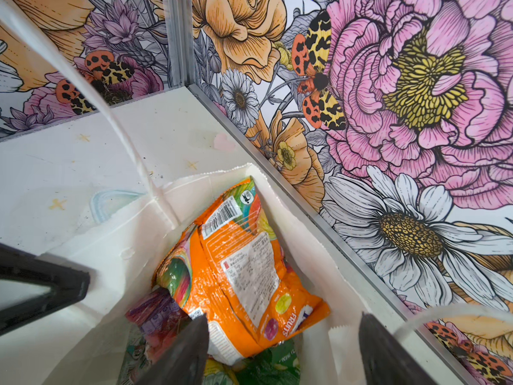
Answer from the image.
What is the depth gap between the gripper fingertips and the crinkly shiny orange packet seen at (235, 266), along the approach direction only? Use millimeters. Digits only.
65
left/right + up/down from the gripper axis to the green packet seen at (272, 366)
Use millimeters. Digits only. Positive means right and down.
-10, 132
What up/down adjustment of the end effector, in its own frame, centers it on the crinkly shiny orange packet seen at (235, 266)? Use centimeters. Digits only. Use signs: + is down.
2.6
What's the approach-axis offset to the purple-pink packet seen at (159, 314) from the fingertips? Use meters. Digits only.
0.065
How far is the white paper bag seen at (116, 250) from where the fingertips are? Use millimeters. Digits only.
115
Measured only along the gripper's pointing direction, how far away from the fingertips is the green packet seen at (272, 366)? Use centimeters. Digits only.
5.6
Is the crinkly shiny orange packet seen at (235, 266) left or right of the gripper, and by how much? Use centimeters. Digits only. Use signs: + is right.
-3.5
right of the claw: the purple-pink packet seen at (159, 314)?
no
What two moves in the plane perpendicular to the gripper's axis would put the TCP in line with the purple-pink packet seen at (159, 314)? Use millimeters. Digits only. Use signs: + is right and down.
-106, 75
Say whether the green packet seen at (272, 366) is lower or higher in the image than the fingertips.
lower
